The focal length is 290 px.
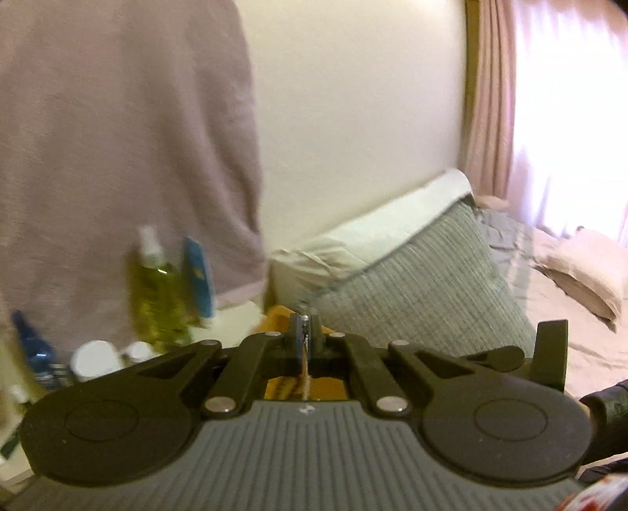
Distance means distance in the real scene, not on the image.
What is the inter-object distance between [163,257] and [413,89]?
3.212 feet

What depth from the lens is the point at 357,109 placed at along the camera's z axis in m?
0.660

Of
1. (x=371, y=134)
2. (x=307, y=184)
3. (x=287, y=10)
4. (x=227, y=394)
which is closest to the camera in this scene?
(x=227, y=394)

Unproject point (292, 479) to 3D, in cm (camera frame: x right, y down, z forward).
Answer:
(-0.3, 3.9, 3.9)

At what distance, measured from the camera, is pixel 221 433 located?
0.163 ft

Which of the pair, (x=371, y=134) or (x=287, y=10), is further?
(x=371, y=134)

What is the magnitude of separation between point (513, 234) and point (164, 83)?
1.574 metres

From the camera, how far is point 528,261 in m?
1.012

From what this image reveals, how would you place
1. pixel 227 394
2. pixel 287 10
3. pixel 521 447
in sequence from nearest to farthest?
pixel 521 447
pixel 227 394
pixel 287 10

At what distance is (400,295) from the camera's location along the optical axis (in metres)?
0.475

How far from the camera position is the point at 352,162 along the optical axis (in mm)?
718

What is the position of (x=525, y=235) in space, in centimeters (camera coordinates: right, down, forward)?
(114.6, -8.2, 123.1)

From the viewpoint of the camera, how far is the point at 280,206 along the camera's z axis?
558 mm

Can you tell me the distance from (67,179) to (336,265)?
455mm

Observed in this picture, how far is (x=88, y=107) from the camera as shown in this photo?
0.204 meters

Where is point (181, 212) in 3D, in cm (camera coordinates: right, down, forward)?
(-15.9, -4.8, 34.5)

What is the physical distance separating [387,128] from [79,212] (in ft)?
2.676

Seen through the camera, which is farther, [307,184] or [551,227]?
[551,227]

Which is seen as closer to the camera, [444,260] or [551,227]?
[444,260]

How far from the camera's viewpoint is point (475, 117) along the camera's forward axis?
1.551 m

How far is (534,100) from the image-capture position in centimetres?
134.2

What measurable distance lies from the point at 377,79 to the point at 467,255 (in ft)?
1.719

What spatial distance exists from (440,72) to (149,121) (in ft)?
4.281
